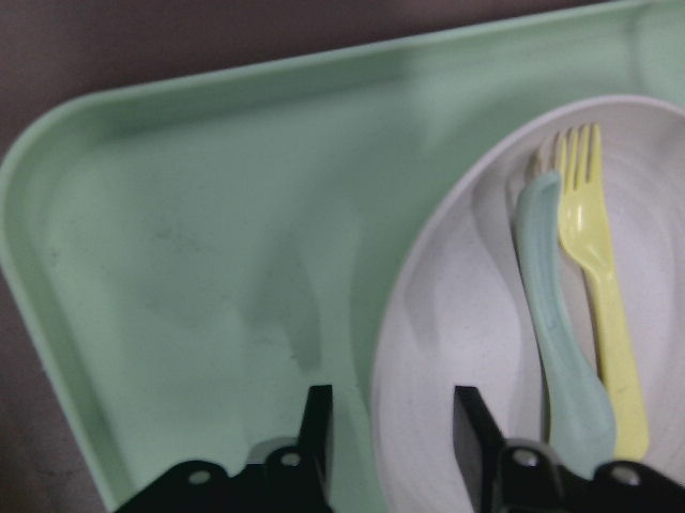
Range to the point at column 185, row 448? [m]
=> 0.159
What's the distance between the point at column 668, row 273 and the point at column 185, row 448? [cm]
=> 21.9
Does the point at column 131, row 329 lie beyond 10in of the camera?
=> no
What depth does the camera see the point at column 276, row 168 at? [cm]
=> 15.8
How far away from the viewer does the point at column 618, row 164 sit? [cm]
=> 20.1
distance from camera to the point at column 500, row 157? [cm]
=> 17.3
